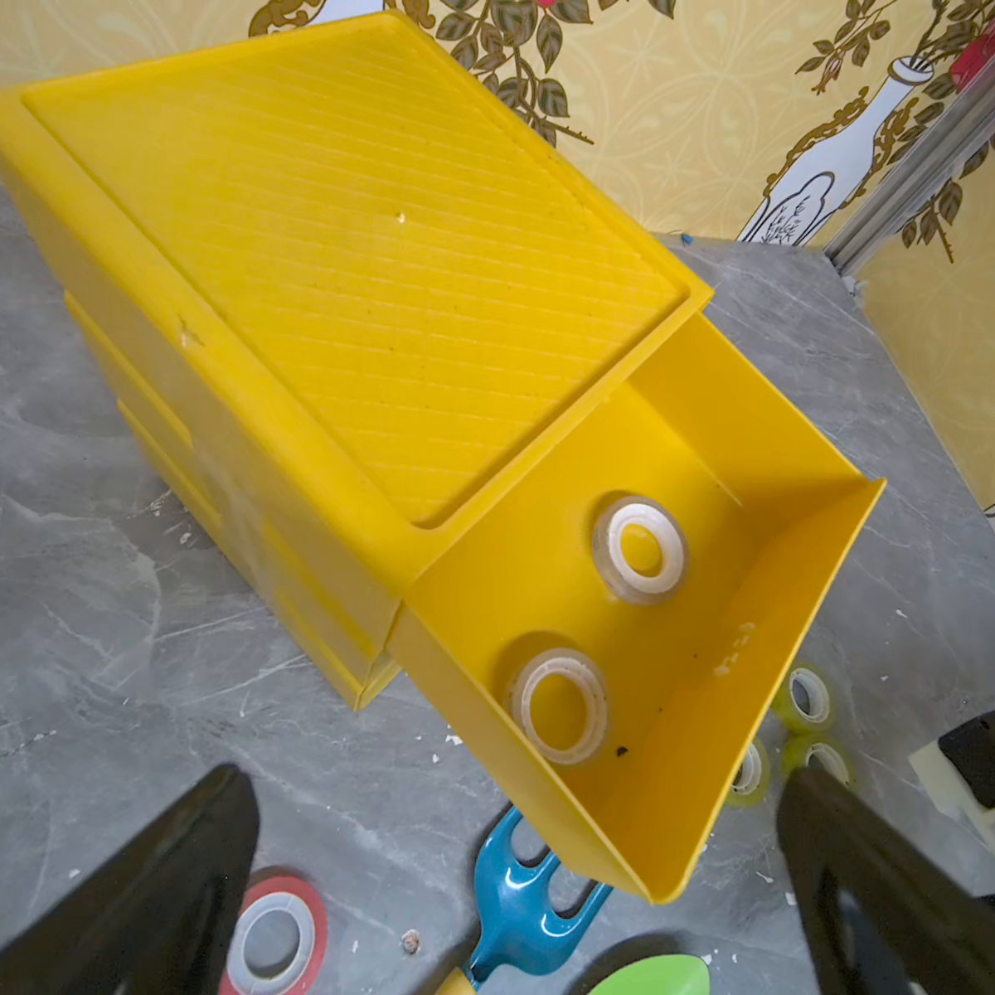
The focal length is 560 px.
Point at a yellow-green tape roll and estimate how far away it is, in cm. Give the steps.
Position in the image: (801, 702)
Edge pixels: (788, 729), (823, 678)
Span in pixels = √((823 − 788)² + (729 − 678)²) = 62 px
Physical span ≈ 4.8 cm
Depth = focal length × physical span ÷ span in pixels = 560 × 4.8 ÷ 62 = 43.4 cm
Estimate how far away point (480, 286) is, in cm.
20.9
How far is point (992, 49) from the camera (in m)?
0.58
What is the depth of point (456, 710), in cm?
17.7
